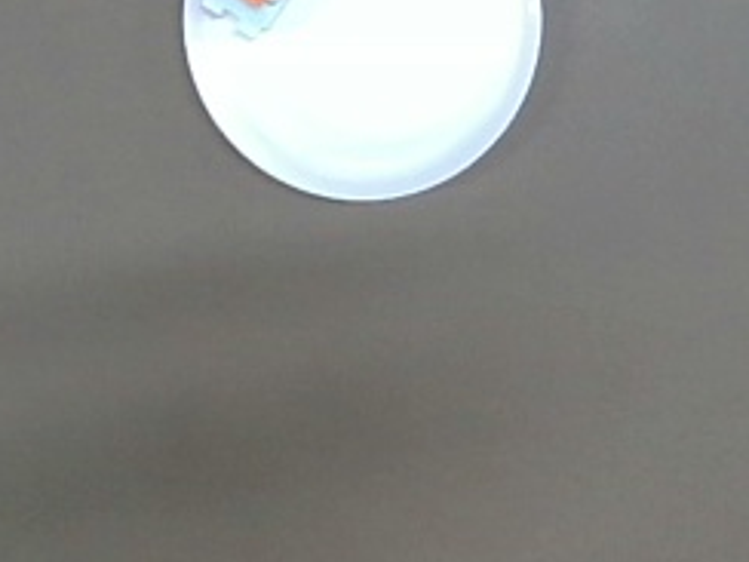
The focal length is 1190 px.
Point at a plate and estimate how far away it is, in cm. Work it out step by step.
Position in the image: (391, 72)
Endpoints: (185, 19), (541, 19)
Size in pixels = 541 - 185 = 356 px
Actual size ~ 18.5 cm
Depth = focal length * actual size / size in pixels = 1190 * 18.5 / 356 = 61.8 cm
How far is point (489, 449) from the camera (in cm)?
65.6
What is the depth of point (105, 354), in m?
0.654
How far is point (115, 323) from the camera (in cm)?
65.2
